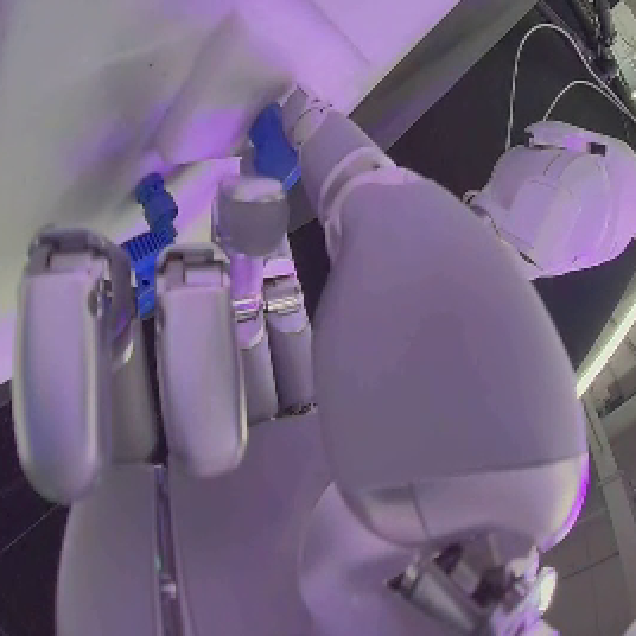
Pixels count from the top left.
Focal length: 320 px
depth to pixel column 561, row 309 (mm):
1020
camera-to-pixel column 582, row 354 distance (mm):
1057
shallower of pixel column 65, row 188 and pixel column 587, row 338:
pixel column 65, row 188
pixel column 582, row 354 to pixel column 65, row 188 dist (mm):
1525
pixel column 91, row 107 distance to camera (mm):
63
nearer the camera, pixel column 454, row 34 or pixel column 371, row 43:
pixel column 371, row 43
